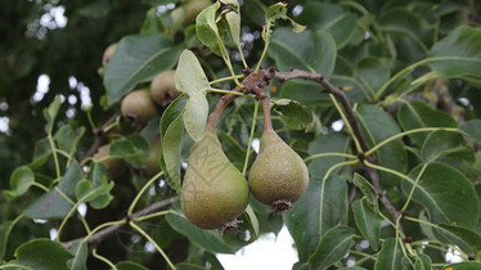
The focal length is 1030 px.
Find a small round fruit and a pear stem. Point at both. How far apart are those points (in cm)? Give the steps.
Small round fruit: pixel (138, 107), depth ≈ 87.7 cm
Pear stem: pixel (266, 113), depth ≈ 57.8 cm
Difference in the image plane ≈ 9.1 cm
Depth difference = 87.7 − 57.8 = 29.9 cm
Straight-line distance = √(difference in the image plane² + depth difference²) = √(9.1² + 29.9²) = 31.3 cm
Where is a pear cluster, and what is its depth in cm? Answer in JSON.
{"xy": [232, 188], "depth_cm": 57.2}
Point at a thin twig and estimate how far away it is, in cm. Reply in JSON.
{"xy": [90, 243], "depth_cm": 79.5}
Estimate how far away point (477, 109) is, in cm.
102.0
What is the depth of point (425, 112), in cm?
82.5
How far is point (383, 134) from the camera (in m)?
0.800
